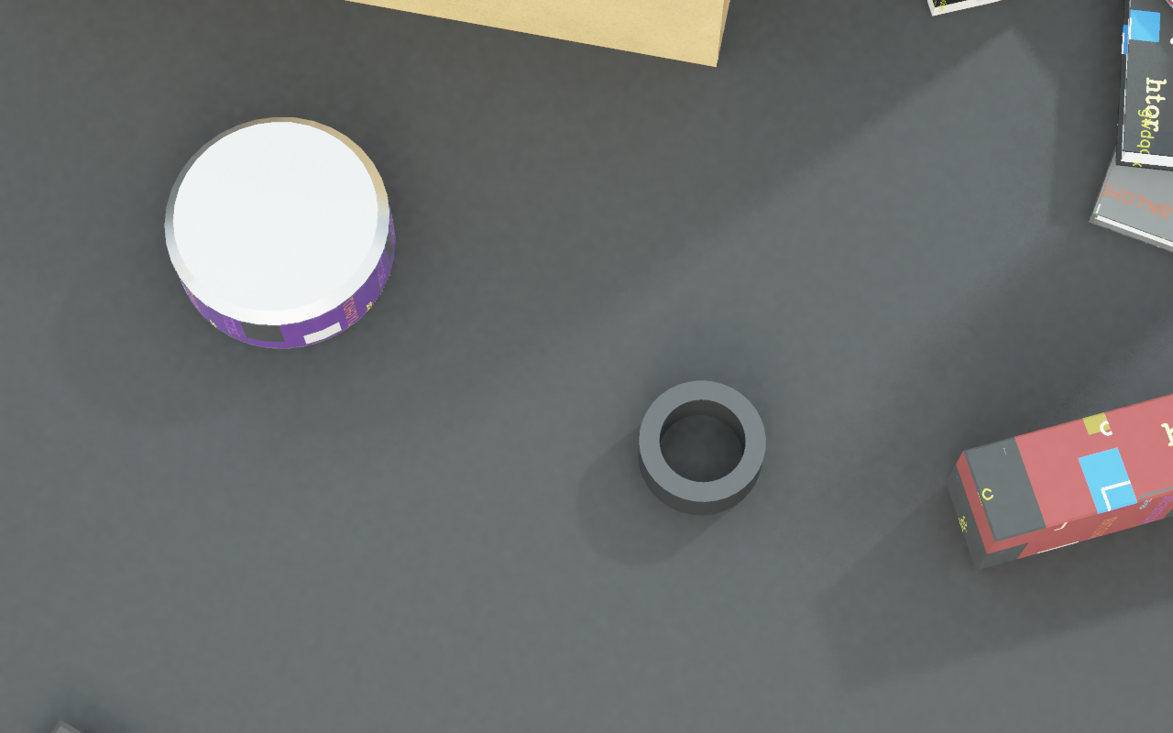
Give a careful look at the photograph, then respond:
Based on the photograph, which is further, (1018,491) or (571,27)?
(571,27)

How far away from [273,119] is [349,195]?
0.146ft

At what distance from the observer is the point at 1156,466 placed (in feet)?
2.656

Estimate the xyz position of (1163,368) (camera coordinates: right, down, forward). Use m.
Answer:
(0.221, 0.001, 0.868)

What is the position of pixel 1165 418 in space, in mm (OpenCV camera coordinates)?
(208, 19, 816)

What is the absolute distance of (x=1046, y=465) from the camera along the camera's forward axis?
31.89 inches

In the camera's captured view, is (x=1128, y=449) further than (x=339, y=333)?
No

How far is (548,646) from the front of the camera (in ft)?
2.736

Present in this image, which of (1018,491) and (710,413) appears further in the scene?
(710,413)

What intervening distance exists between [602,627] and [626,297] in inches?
5.13

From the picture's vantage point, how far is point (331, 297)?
0.842m

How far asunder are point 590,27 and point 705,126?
6.0 cm

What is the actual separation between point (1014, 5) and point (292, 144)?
297mm

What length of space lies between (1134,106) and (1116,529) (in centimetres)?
16.6

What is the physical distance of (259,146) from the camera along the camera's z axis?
0.861 m

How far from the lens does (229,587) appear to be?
842 millimetres

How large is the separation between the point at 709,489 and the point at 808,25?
0.206 meters

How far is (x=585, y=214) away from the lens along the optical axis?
0.889m

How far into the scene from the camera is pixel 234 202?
854mm

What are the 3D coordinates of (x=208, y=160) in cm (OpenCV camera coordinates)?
(-14.3, -7.8, 85.9)

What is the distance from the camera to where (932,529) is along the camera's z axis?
84.8 centimetres
